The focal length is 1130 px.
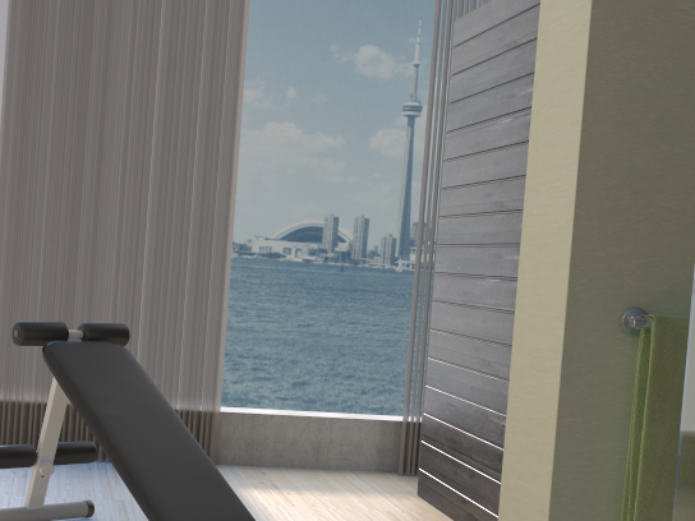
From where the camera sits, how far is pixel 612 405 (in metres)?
1.85

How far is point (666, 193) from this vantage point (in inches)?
73.6

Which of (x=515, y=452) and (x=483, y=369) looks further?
(x=483, y=369)

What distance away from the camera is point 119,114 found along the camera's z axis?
5.28 m

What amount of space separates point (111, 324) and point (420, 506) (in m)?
1.73

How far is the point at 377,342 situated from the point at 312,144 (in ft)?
21.5

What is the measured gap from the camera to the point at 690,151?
1.88 m

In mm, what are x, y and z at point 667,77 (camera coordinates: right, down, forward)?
(503, -289, 1865)

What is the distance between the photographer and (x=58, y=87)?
5.18 meters

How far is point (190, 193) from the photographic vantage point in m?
5.38

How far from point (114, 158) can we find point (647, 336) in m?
3.81

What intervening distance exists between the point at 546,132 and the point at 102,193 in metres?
3.60

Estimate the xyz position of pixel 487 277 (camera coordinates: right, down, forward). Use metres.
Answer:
(0.55, 0.07, 4.56)

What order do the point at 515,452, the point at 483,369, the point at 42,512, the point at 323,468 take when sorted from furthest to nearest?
1. the point at 323,468
2. the point at 483,369
3. the point at 42,512
4. the point at 515,452

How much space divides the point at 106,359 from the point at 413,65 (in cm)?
3219

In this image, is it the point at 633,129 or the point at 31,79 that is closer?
the point at 633,129

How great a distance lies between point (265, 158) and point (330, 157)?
85.7 inches

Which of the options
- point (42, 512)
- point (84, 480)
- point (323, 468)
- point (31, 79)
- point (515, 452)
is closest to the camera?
point (515, 452)

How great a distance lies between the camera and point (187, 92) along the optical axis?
534 centimetres

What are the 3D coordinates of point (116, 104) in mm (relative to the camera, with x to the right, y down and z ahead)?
(-1078, -734, 5255)

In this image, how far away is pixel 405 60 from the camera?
35277 millimetres

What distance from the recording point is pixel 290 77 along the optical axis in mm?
36240

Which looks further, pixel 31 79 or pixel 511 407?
pixel 31 79
